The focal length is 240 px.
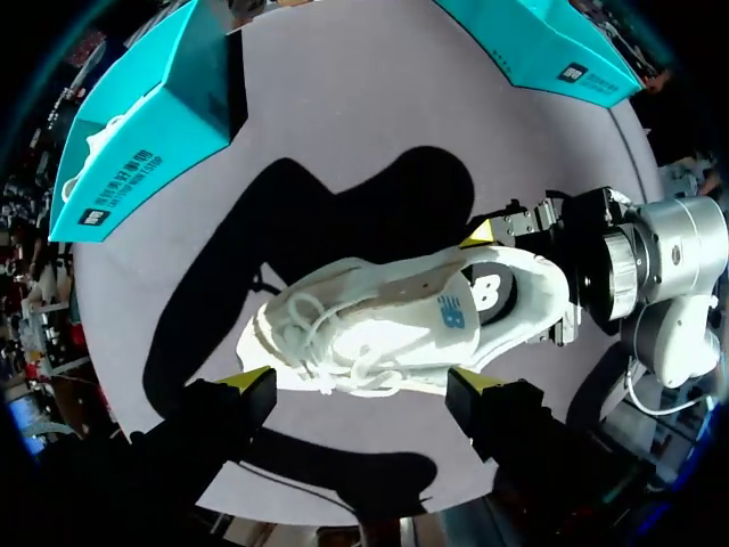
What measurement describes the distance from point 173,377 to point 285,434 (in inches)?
7.56

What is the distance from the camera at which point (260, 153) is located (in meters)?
0.238

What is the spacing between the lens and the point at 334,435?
25.5cm

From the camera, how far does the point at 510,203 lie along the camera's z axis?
9.25 inches

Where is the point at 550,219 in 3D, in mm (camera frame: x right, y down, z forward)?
(169, -54, 163)

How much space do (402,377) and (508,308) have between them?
128mm

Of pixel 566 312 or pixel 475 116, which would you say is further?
pixel 475 116

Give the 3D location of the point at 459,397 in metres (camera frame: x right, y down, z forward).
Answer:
(0.041, 0.050, 0.087)

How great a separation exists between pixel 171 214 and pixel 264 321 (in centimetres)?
22.6

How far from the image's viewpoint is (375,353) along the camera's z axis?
15.3 centimetres

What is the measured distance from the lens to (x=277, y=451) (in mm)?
259

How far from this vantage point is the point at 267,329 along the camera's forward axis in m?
0.181

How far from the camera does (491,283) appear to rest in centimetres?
20.1

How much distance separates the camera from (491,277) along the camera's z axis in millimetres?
201

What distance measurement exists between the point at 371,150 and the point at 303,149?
0.076 meters

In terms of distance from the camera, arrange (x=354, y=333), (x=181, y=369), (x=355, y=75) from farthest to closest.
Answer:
(x=181, y=369)
(x=355, y=75)
(x=354, y=333)

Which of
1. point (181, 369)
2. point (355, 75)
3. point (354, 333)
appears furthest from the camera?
point (181, 369)

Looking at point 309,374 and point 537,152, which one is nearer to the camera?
point 309,374

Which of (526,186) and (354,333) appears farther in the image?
(526,186)

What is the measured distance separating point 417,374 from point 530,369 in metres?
0.215

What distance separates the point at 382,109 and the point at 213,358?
0.368 metres

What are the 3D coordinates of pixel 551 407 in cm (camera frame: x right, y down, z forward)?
(29.5, 20.0, 24.8)

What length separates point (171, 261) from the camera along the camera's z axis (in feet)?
0.813
